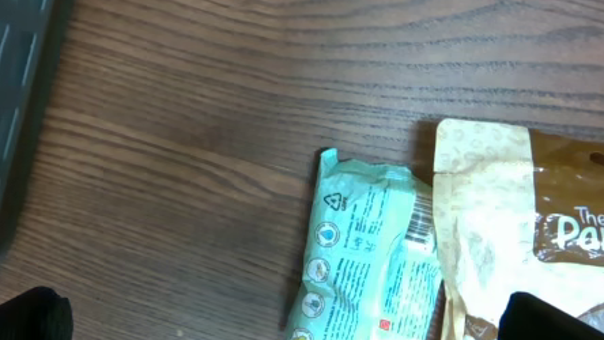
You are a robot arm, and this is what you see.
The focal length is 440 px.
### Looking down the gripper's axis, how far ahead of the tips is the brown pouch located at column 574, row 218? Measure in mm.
Still 95 mm.

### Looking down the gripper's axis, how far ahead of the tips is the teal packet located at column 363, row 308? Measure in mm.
Still 99 mm.

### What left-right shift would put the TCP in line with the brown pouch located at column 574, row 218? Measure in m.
0.134 m to the right, roughly.

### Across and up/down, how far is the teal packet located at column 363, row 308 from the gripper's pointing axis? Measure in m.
The gripper should go 0.044 m to the right and 0.097 m down.

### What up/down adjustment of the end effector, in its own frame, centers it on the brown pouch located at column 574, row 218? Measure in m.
The up/down move of the end effector in its own frame that lines it up with the brown pouch located at column 574, row 218 is 0.039 m down.

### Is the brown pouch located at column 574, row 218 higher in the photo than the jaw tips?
Yes.

